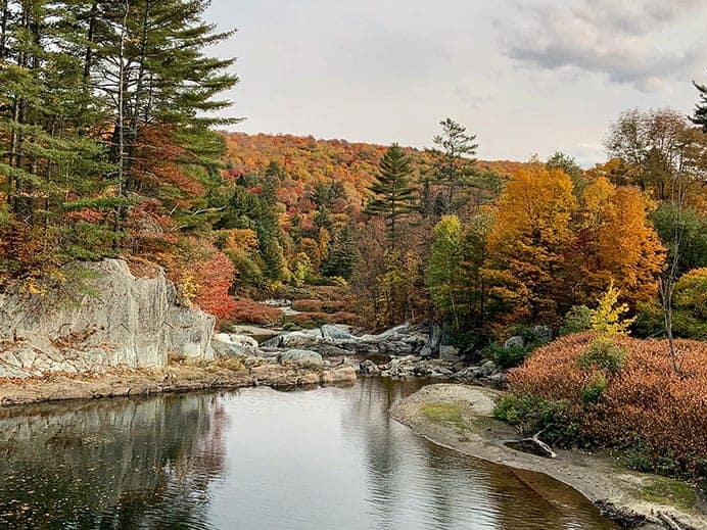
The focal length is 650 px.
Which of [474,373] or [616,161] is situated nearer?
[474,373]

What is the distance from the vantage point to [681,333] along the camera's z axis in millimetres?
31508

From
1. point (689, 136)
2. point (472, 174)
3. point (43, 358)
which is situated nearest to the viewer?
point (43, 358)

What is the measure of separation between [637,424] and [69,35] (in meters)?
26.4

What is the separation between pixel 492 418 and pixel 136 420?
43.3ft

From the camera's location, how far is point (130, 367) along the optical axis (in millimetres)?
30263

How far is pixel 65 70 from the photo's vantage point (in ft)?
98.1

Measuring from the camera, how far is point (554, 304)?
36.6 m

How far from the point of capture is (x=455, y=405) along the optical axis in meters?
26.4

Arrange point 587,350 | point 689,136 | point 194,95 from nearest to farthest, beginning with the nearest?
point 587,350, point 194,95, point 689,136

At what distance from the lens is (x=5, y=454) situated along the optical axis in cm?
1811

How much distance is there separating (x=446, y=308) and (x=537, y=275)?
775 cm

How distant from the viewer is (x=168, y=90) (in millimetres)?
33288

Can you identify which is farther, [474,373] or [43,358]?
[474,373]

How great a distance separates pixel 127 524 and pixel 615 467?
511 inches

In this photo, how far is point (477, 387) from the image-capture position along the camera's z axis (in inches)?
1249

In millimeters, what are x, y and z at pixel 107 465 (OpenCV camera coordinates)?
(-6710, 5470, 17797)

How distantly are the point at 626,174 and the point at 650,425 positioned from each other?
36934mm

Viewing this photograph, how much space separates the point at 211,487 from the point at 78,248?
51.9 ft

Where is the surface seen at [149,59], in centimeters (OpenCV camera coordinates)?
(-996, -1003, 3186)

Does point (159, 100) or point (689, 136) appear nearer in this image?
point (159, 100)

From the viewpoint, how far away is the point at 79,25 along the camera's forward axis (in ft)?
101

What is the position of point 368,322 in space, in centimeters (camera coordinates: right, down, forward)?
(130, 503, 5742)
